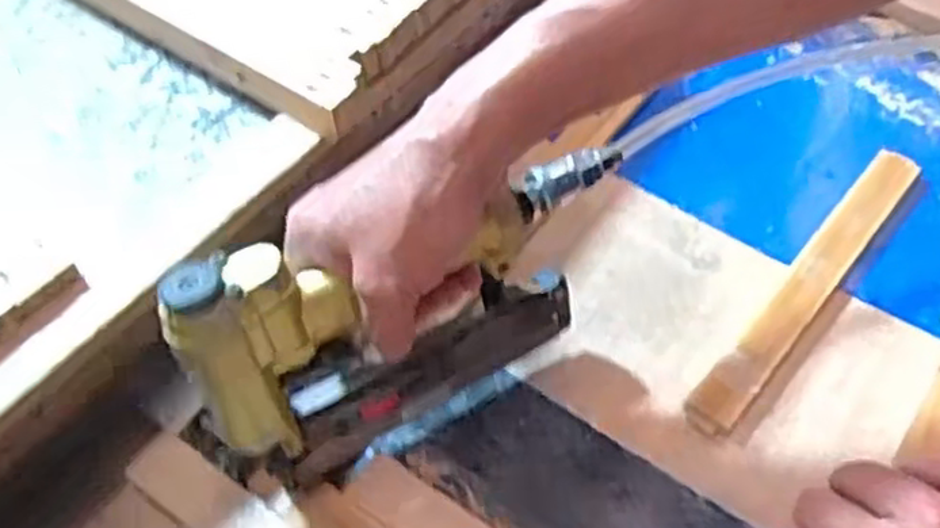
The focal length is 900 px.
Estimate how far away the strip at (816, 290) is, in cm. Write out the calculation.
Endpoints: (907, 158), (698, 428)
True span ≈ 20.9 cm
Span in the image = √((907 - 698)² + (428 - 158)²) = 341 px
Distance = focal length · true span / span in the image = 900 · 20.9 / 341 = 55.2 cm
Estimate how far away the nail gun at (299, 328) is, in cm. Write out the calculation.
Endpoints: (156, 291), (621, 160)
True span ≈ 24.1 cm
Span in the image = √((621 - 156)² + (291 - 160)²) = 483 px
Distance = focal length · true span / span in the image = 900 · 24.1 / 483 = 44.9 cm
